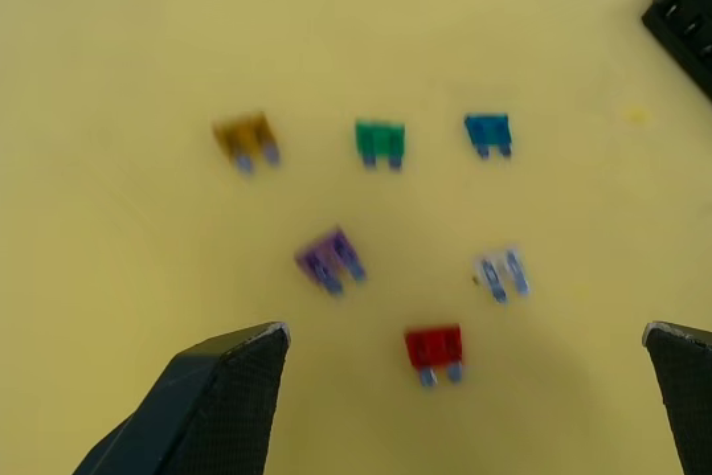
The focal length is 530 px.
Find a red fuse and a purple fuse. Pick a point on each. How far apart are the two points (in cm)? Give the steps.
Red fuse: at (433, 347), depth ≈ 16.4 cm
Purple fuse: at (330, 256), depth ≈ 17.1 cm
Offset in the image plane ≈ 4.4 cm
Depth offset = 17.1 - 16.4 = 0.7 cm
Straight-line distance = sqrt(offset in the image plane^2 + depth offset^2) = sqrt(4.4^2 + 0.7^2) = 4.5 cm
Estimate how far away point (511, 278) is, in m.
0.183
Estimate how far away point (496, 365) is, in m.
0.168
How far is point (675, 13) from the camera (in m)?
0.248
